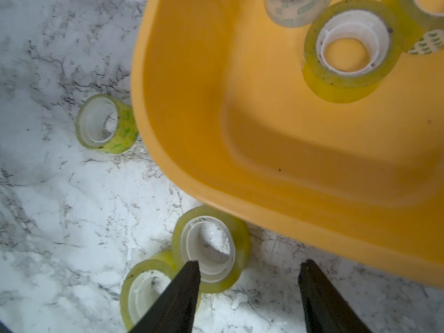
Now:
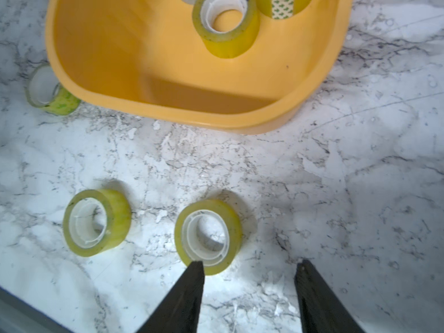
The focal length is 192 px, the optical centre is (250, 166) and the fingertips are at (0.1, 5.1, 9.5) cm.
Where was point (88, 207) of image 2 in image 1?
[148, 279]
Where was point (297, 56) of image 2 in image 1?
out of view
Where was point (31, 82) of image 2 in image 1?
[82, 114]
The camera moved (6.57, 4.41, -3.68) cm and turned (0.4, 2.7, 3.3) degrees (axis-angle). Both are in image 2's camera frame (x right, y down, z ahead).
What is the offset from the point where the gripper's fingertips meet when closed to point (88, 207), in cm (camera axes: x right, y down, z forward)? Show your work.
Match in image 1: (148, 279)
Lens distortion: small
Corrected for the turn = (148, 279) rotated by (-0.4, -2.7, -3.3) degrees = (143, 290)
Shift in y = 290 − 207 = 83 px
Pixels from centre = 290 − 166 = 124 px
Depth = (focal length × move down − pixels from centre × move ahead) ÷ shift = (192 × 4.41 − 124 × (-3.68)) ÷ 83 = (846.72 − (-456.32)) ÷ 83 = 1303.04 ÷ 83 = 15.7 cm
Right of the camera ≈ -13.3 cm
Down from the camera ≈ 3.2 cm
From the fingertips = (right, down, depth) − fingertips = (-13.3, 3.2, 15.7) − (0.1, 5.1, 9.5) = (-13.4, -1.9, 6.2) cm
Between the fingers? no
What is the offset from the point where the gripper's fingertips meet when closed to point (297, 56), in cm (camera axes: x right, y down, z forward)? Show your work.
Match in image 1: out of view, so can't triangulate
Depth ≈ 14.8 cm
Right of the camera ≈ 3.7 cm
Down from the camera ≈ -7.9 cm
From the fingertips = (right, down, depth) − fingertips = (3.7, -7.9, 14.8) − (0.1, 5.1, 9.5) = (3.6, -13.0, 5.3) cm
Between the fingers? no
